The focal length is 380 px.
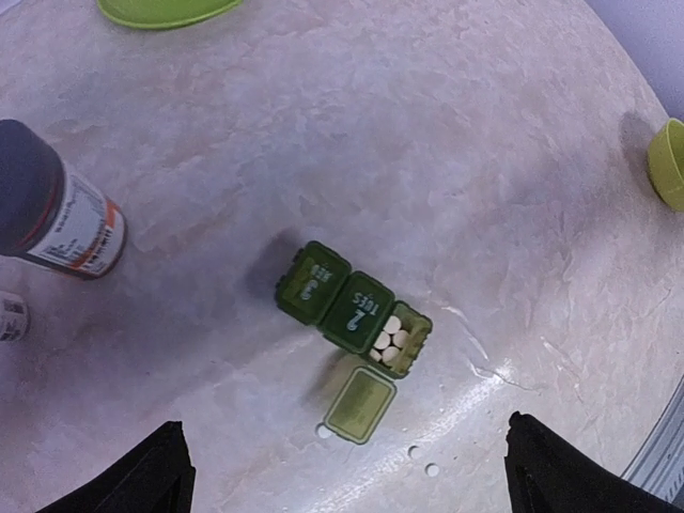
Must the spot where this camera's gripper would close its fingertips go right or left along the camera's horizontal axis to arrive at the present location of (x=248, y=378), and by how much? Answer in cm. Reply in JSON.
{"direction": "left", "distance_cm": 5.6}

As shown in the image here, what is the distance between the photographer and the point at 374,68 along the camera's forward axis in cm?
26.9

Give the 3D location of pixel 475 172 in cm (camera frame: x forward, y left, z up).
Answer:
(26.8, -9.9, 6.4)

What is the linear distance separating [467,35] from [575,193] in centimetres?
17.7

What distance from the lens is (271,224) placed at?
0.23m

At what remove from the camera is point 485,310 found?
0.25 m

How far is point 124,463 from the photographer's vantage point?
6.7 cm

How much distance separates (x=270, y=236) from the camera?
226 millimetres

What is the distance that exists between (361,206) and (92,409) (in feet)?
0.71

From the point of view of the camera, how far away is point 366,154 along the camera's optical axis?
0.824ft

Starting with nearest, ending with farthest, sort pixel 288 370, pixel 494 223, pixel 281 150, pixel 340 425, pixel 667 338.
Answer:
pixel 340 425 < pixel 288 370 < pixel 281 150 < pixel 494 223 < pixel 667 338

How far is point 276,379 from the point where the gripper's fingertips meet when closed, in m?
0.12

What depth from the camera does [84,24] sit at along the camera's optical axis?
8.92 inches

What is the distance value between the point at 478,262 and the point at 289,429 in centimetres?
16.6

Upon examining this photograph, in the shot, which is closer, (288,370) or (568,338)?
(288,370)

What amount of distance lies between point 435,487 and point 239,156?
0.25 m

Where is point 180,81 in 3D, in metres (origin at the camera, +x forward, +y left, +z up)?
(0.234, 0.117, 0.126)

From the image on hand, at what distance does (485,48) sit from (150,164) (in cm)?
30.6

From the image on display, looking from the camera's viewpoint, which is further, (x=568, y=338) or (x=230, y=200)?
(x=568, y=338)

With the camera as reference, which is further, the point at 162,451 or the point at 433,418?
the point at 433,418

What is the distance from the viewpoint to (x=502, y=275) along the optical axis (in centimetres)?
25.6

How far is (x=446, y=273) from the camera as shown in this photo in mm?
246

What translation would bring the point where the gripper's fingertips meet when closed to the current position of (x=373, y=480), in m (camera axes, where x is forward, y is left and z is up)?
(0.114, -0.018, -0.089)

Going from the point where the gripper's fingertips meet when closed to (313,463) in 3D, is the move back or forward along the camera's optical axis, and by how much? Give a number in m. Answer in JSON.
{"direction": "forward", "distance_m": 0.110}

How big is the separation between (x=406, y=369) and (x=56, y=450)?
0.753 ft

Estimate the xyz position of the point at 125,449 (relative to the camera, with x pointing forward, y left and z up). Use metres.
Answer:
(0.181, 0.131, -0.116)

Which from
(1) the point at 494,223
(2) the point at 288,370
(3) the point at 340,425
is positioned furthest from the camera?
(1) the point at 494,223
